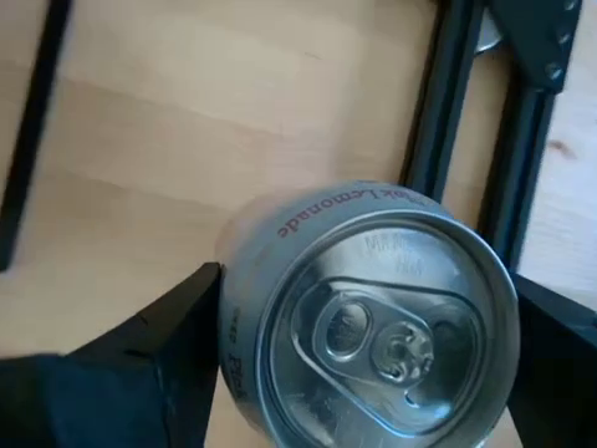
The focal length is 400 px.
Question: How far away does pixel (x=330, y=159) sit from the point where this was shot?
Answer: 230 mm

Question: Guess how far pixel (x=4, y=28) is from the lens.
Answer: 206 mm

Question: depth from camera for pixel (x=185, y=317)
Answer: 76 mm

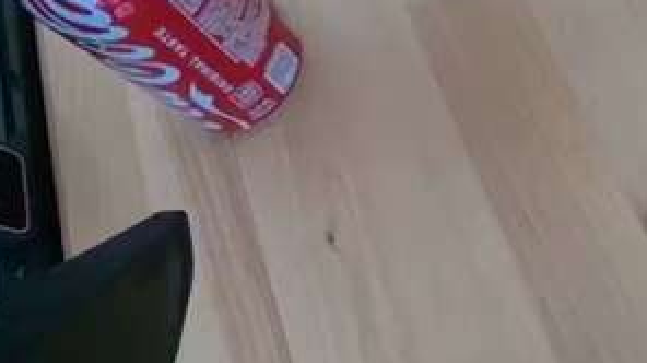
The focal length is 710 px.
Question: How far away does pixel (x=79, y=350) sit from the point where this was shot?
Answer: 74 mm

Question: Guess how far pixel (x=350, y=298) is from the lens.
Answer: 282 mm

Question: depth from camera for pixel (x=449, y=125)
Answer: 286 mm

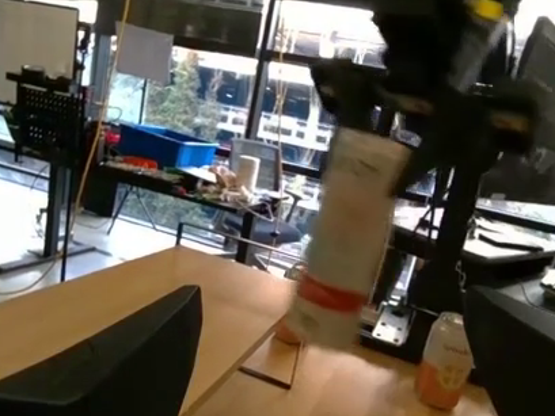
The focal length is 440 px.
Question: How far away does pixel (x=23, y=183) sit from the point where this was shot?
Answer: 4156 mm

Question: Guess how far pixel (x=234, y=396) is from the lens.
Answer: 532 mm

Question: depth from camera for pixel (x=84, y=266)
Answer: 2902 mm

